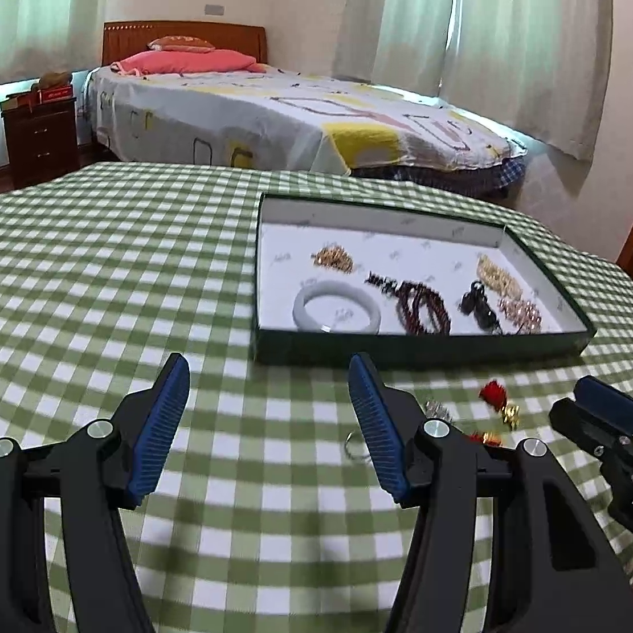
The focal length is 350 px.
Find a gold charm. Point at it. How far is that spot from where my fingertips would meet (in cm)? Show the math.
Where the fingertips would meet: pixel (269, 365), depth ≈ 13.1 cm
Gold charm: pixel (334, 257), depth ≈ 34.0 cm
Forward = object depth - fingertip depth = 34.0 - 13.1 = 20.9 cm
Right of the fingertips ≈ 6.3 cm
Down from the fingertips ≈ -5.1 cm
Total distance = sqrt(forward^2 + right^2 + down^2) = sqrt(20.9^2 + 6.3^2 + (-5.1)^2) = 22.4 cm
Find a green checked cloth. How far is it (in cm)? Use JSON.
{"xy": [56, 298], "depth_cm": 25.7}
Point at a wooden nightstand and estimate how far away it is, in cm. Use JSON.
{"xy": [43, 151], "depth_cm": 164.7}
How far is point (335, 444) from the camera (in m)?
0.183
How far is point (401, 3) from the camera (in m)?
1.461
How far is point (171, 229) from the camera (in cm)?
36.8
